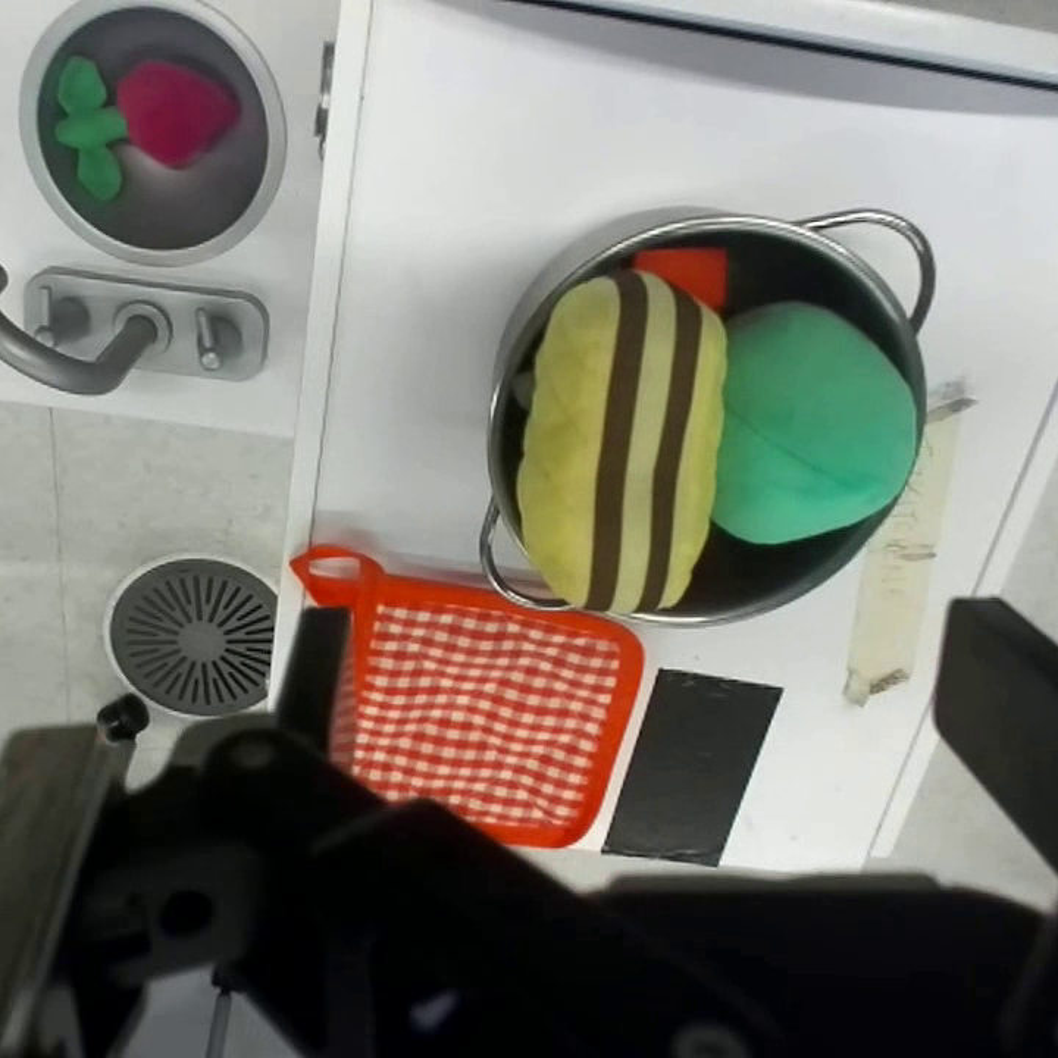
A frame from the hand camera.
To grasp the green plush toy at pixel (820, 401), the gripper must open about 2.0 inches.
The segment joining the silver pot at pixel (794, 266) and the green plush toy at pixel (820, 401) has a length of 1.6 inches.
